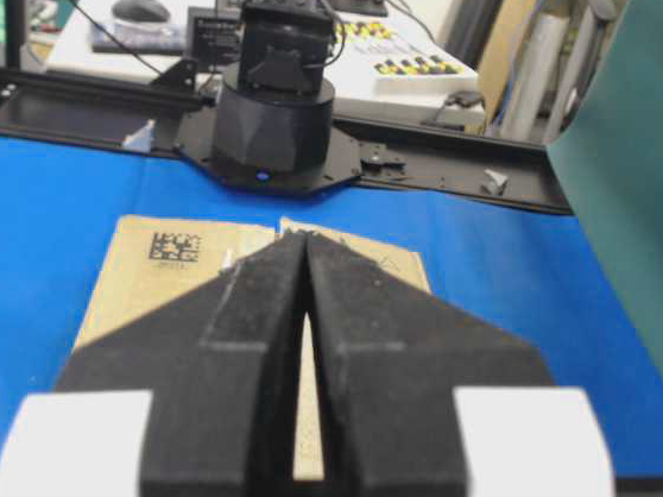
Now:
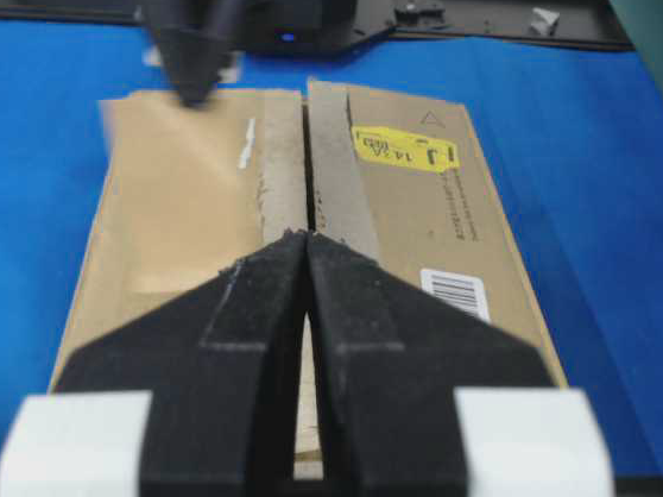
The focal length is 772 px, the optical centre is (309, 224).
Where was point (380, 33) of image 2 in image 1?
[347, 180]
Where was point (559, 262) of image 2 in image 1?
hidden
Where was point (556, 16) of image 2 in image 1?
[505, 178]
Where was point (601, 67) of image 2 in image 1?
[544, 228]
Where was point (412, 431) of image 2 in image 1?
on the gripper
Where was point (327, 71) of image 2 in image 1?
[296, 212]
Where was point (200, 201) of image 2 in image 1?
hidden
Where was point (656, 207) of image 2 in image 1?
[587, 360]
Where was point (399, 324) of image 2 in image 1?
on the gripper
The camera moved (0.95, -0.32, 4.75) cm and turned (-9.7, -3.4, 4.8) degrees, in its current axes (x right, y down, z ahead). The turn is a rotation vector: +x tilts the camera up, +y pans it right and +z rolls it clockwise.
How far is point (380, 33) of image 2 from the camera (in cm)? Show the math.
Match in image 1: (347, 180)
Lens distortion: small
Without the rotation = (347, 180) rotated by (9.7, 3.4, -4.8) degrees = (385, 41)
Disparity in y = 41 - 33 = 8 px, too small to triangulate
Depth ≈ 75.4 cm
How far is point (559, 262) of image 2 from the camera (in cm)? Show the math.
Match in image 1: hidden, so can't triangulate
Depth ≈ 53.4 cm
